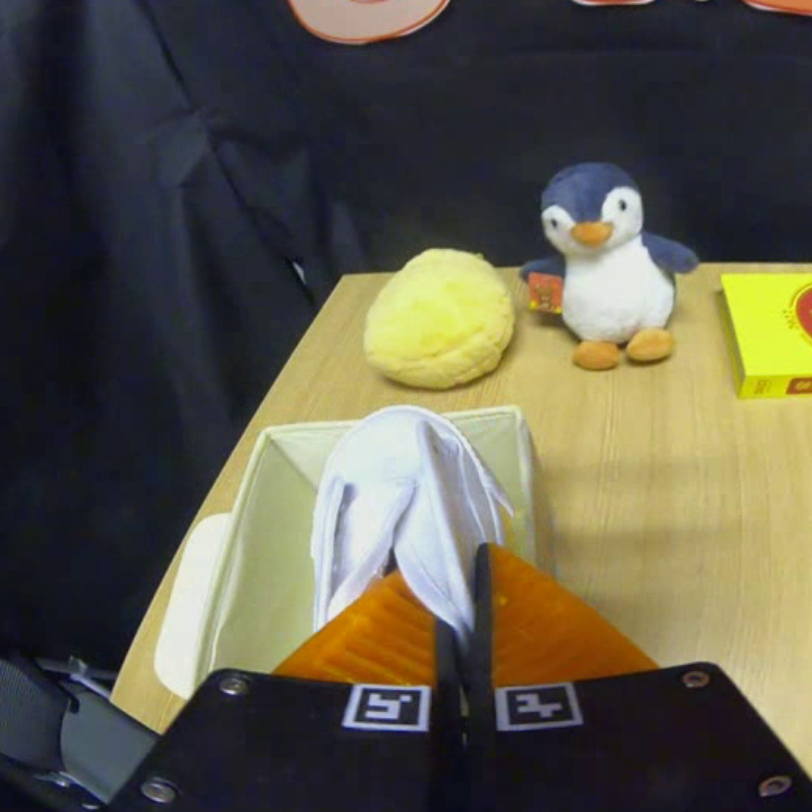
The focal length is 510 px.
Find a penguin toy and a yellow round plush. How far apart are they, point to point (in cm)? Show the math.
Penguin toy: at (615, 266), depth ≈ 50.0 cm
Yellow round plush: at (441, 313), depth ≈ 51.7 cm
Difference in the image plane ≈ 18.4 cm
Depth difference = 51.7 − 50.0 = 1.7 cm
Total distance = √(difference in the image plane² + depth difference²) = √(18.4² + 1.7²) = 18.5 cm
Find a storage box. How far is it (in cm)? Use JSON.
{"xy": [240, 595], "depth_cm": 26.2}
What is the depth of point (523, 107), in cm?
65.2
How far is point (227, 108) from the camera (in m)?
0.791
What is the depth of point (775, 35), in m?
0.428
